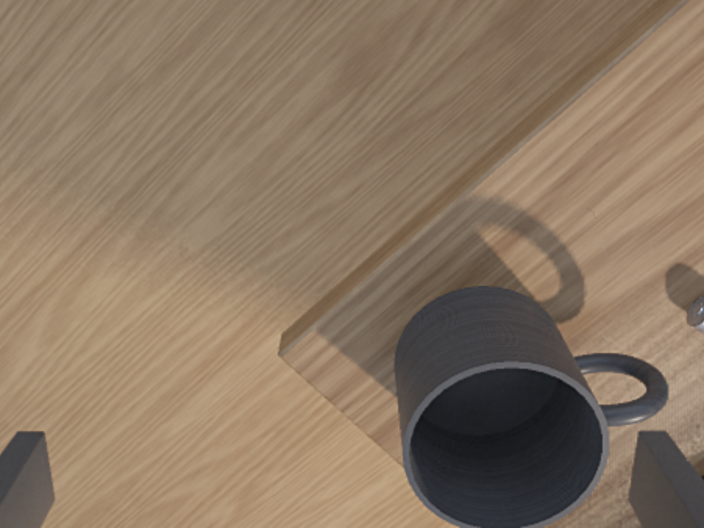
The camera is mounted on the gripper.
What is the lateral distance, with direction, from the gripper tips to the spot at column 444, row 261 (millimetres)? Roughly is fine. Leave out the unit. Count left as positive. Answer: -54
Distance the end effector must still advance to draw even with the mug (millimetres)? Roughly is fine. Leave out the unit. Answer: 250
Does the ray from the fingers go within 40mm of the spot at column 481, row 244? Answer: no
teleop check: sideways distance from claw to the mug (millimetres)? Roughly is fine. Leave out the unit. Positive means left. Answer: -91
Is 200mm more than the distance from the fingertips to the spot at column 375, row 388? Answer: no
